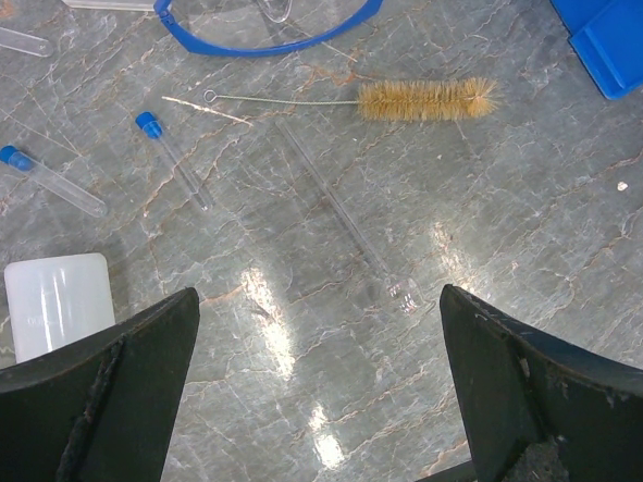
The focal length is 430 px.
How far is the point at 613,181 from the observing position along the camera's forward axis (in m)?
0.309

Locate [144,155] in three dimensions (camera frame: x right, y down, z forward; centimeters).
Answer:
(-13.0, -6.3, 31.3)

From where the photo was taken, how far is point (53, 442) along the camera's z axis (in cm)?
7.0

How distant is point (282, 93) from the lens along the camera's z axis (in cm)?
31.2

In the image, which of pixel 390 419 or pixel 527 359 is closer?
pixel 527 359

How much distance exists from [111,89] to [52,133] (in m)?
0.054

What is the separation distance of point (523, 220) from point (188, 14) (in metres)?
0.288

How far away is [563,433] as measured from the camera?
0.240 ft

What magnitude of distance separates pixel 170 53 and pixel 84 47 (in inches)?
2.52

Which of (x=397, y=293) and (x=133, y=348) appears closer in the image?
(x=133, y=348)

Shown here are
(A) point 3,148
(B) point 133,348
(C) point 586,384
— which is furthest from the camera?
(A) point 3,148

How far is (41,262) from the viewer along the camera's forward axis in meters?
0.267

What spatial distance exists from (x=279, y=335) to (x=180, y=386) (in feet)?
0.602

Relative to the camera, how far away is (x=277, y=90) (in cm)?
31.2

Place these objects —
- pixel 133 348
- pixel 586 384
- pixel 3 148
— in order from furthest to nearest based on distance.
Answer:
1. pixel 3 148
2. pixel 133 348
3. pixel 586 384

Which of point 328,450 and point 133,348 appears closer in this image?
point 133,348

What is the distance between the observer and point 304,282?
0.312m

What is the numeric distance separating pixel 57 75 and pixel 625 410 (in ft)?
1.240

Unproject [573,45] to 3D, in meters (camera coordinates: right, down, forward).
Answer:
(0.182, -0.141, 0.305)

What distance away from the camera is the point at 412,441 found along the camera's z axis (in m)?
0.312

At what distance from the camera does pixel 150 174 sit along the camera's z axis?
0.313 meters

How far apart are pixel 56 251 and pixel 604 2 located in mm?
411

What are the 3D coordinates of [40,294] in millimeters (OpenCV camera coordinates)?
(-178, 34, 268)
